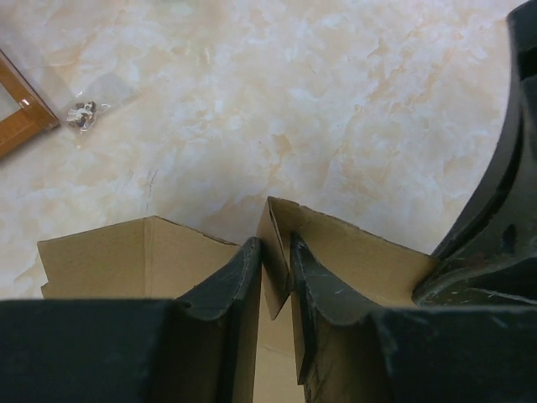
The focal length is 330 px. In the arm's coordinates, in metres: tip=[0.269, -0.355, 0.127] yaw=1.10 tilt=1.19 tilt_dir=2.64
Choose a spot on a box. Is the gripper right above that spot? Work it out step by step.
Box: at (148, 256)
Spot straight below the gripper: (274, 244)
Error right in the image ≈ -0.084 m
Error up in the image ≈ 0.006 m (measured parallel to the ground, though from here the point appears below the landing spot)
Image right, in the arm's axes = (cos(yaw), sin(yaw)) = (cos(1.10), sin(1.10)) = (0.454, 0.891)
Image up, in the arm's axes = (-sin(yaw), cos(yaw)) = (-0.891, 0.454)
Move = error right · image right + error up · image up = -0.084 · (0.454, 0.891) + 0.006 · (-0.891, 0.454) = (-0.043, -0.072) m
New position = tip + move = (0.269, -0.355) + (-0.043, -0.072) = (0.226, -0.427) m
Length of the move = √((-0.043)² + (-0.072)²) = 0.084 m
Lined up (within 0.02 m)? 0.084 ≥ 0.02, so no
